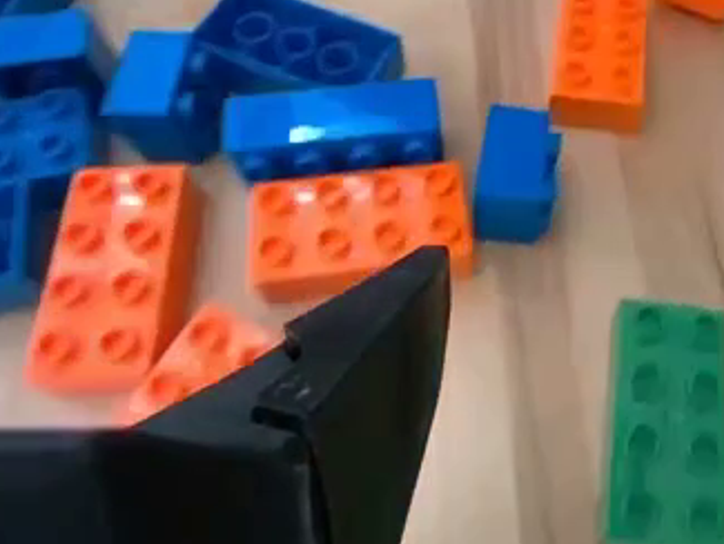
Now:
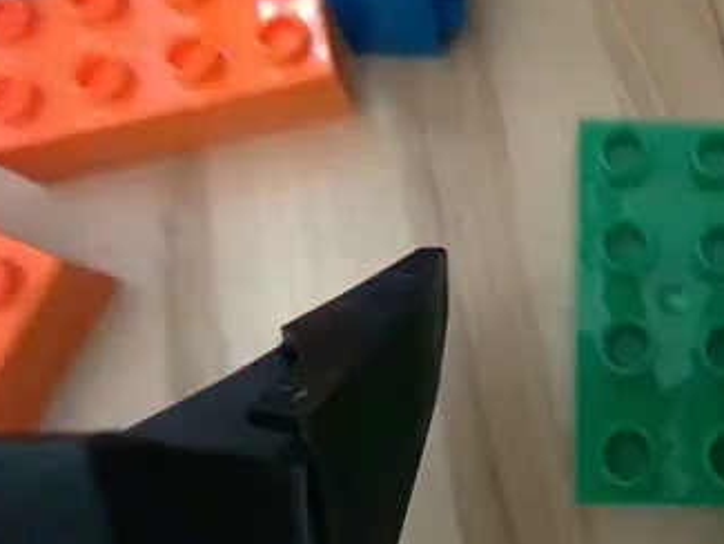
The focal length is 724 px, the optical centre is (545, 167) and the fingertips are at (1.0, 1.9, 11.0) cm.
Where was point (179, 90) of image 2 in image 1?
[377, 255]
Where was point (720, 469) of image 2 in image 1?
[695, 526]
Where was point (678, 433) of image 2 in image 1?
[671, 501]
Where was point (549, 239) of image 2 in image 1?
[594, 372]
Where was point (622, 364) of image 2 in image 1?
[640, 451]
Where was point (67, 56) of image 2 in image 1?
[312, 228]
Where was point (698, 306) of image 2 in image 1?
[688, 422]
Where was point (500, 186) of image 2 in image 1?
[564, 333]
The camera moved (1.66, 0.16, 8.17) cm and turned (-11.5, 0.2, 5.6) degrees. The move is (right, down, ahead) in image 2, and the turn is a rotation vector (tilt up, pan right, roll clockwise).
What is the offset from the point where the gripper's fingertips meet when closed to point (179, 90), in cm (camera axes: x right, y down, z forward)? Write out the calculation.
Match in image 1: (377, 255)
Lens distortion: small
With the camera's turn undone = (377, 255) rotated by (11.5, -0.2, -5.6) degrees = (378, 125)
Shift in x = 378 − 179 = 199 px
Pixels from centre = 378 − 545 = -167 px
Depth = (focal length × move right − pixels from centre × move ahead) ÷ shift = (724 × 1.66 − (-167) × 8.17) ÷ 199 = (1201.84 − (-1364.39)) ÷ 199 = 2566.23 ÷ 199 = 12.9 cm
Right of the camera = (x − centre x) × depth ÷ focal length = (179 − 545) × 12.9 ÷ 724 = -6.5 cm
Down from the camera = (y − centre y) × depth ÷ focal length = (90 − 167) × 12.9 ÷ 724 = -1.4 cm
From the fingertips = (right, down, depth) − fingertips = (-6.5, -1.4, 12.9) − (1.0, 1.9, 11.0) = (-7.5, -3.3, 1.9) cm
If I closed now, would that point be between the fingertips? no
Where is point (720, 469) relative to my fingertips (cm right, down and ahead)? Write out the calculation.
Match in image 1: (695, 526)
Lens distortion: small
With the camera's turn undone = (695, 526) rotated by (11.5, -0.2, -5.6) degrees = (707, 345)
Shift in y = 345 − 469 = -124 px
Pixels from centre = 345 − 167 = 178 px
Depth = (focal length × move down − pixels from centre × move ahead) ÷ shift = (724 × 0.16 − 178 × 8.17) ÷ (-124) = (115.84 − 1454.26) ÷ (-124) = -1338.42 ÷ (-124) = 10.8 cm
Right of the camera = (x − centre x) × depth ÷ focal length = (720 − 545) × 10.8 ÷ 724 = 2.6 cm
Down from the camera = (y − centre y) × depth ÷ focal length = (469 − 167) × 10.8 ÷ 724 = 4.5 cm
From the fingertips = (right, down, depth) − fingertips = (2.6, 4.5, 10.8) − (1.0, 1.9, 11.0) = (1.6, 2.6, -0.2) cm
If I closed now, would that point be between the fingertips? no
